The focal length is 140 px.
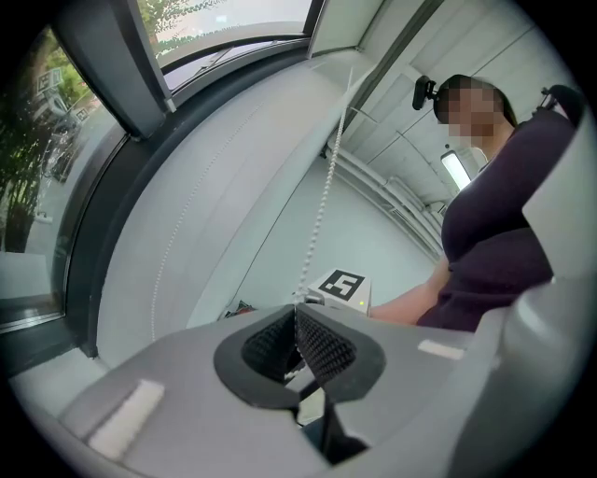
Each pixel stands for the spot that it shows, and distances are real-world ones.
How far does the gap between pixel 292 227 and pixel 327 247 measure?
0.575m

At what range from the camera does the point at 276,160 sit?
10.19 inches

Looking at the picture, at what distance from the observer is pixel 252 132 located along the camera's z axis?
0.841 feet

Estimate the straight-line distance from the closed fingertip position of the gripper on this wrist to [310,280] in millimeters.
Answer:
1815

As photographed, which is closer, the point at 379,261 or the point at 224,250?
the point at 224,250

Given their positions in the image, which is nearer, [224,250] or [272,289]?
[224,250]

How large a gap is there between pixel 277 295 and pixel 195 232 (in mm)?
1679

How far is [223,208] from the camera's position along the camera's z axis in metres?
0.230

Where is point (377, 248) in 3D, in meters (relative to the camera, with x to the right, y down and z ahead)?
(1.363, 0.197, 2.122)

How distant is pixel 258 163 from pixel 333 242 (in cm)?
183.7

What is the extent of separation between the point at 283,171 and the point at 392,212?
2605 mm

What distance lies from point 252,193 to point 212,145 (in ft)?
0.481

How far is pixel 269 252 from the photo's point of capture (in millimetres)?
1759

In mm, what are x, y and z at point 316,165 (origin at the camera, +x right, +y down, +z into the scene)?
(344, -1108, 2040)

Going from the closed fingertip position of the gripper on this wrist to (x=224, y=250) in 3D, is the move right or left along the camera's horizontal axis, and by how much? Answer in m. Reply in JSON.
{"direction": "left", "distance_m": 0.126}

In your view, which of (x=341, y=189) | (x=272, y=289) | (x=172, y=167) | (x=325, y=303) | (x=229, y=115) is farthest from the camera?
(x=341, y=189)

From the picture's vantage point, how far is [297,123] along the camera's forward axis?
0.280 metres

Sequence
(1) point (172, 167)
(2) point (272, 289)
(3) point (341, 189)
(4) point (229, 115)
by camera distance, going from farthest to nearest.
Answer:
(3) point (341, 189)
(2) point (272, 289)
(4) point (229, 115)
(1) point (172, 167)

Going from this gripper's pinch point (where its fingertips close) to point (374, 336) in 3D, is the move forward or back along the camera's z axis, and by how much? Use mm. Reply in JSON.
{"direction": "back", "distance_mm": 56}

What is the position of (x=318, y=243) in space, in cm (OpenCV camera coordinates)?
(33.0, 8.7, 191.5)

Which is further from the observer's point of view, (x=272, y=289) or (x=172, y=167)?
(x=272, y=289)

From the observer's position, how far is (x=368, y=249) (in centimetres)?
208.4

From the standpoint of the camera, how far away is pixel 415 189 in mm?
1821

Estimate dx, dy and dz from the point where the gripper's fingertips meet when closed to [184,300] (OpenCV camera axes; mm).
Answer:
(-202, 58, 89)

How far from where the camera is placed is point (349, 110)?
1311 millimetres

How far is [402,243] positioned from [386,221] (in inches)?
21.96

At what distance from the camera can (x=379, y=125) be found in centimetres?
133.2
